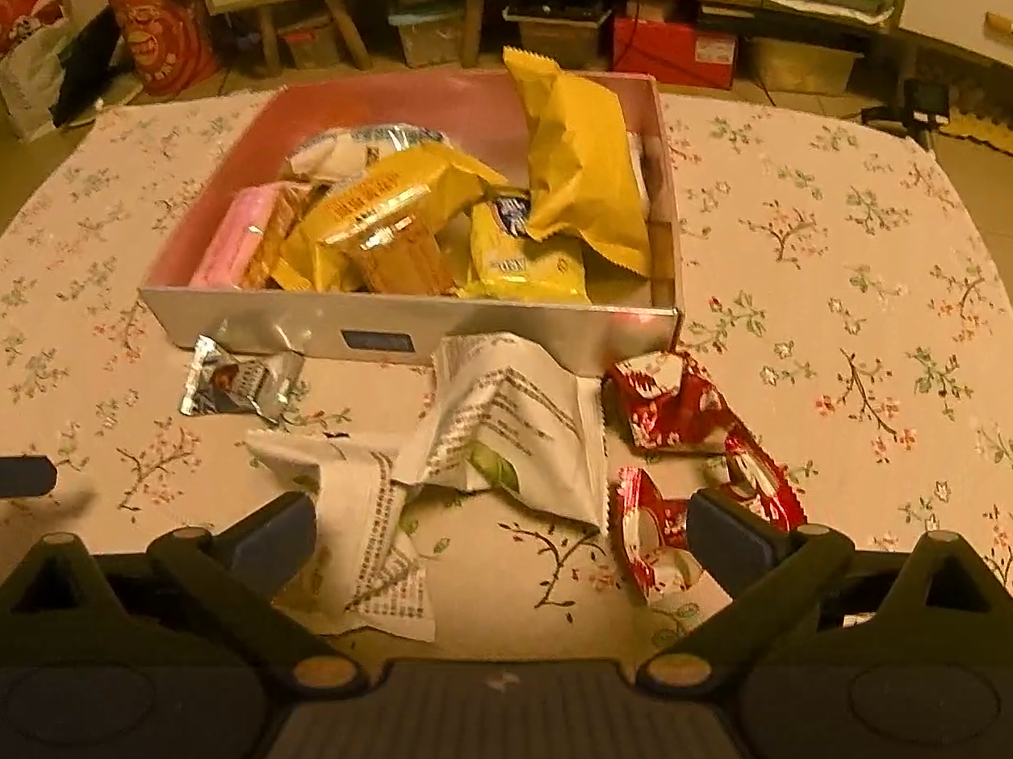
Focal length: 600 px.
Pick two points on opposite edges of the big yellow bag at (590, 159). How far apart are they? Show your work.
True span ≈ 5.0 cm
Opposite edges: (528, 167), (632, 155)
Span in pixels = √((632 - 528)² + (167 - 155)²) = 105 px
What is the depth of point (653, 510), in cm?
20.3
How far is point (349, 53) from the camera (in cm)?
115.2
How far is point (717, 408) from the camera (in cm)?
20.8
